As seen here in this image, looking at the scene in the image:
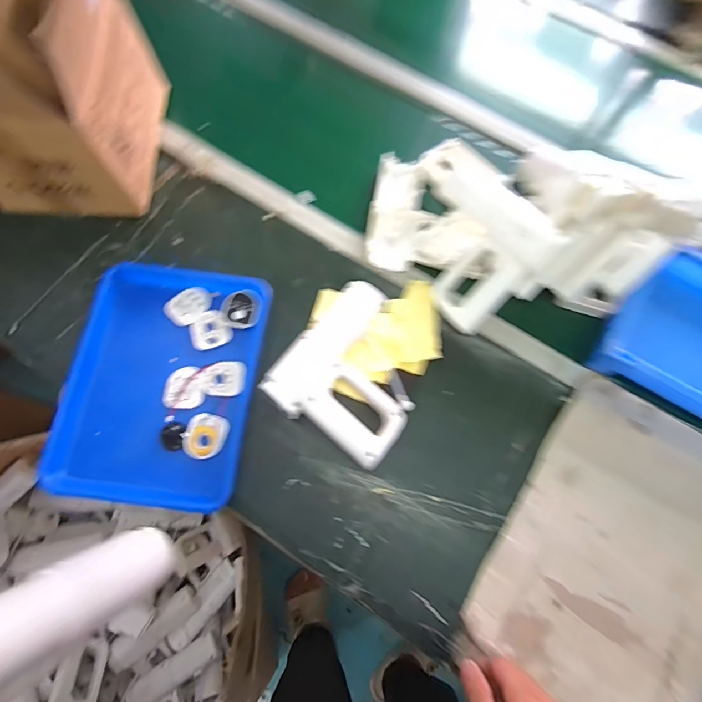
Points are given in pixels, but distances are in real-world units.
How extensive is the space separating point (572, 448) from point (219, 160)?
73.4 centimetres

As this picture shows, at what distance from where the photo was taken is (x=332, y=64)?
3.435ft

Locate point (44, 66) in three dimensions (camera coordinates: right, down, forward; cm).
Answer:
(-32.6, -30.3, 43.8)

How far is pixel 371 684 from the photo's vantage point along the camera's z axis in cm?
117.0

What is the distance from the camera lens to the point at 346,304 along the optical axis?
60.9cm

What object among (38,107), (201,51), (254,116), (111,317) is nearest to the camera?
(38,107)

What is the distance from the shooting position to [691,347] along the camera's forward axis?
0.839 m

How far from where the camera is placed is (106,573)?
0.337 m

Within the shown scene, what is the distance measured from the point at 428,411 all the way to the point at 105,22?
0.704 meters

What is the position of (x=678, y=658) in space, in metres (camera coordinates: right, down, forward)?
(0.411, 0.386, 0.516)

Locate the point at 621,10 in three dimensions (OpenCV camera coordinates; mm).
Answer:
(688, -865, 1044)

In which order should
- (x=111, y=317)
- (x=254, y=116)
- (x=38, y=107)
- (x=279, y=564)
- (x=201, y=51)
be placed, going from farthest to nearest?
1. (x=279, y=564)
2. (x=254, y=116)
3. (x=201, y=51)
4. (x=111, y=317)
5. (x=38, y=107)

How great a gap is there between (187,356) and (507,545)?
0.521 m

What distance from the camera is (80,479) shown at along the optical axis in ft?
1.816

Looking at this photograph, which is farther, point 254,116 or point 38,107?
point 254,116

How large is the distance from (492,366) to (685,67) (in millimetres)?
843

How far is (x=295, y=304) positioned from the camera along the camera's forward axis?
662 mm

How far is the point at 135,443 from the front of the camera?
578mm

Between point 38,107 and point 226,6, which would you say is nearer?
point 38,107

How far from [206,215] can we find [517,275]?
509mm

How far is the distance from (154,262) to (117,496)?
1.192ft

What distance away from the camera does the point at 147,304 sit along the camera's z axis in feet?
2.074
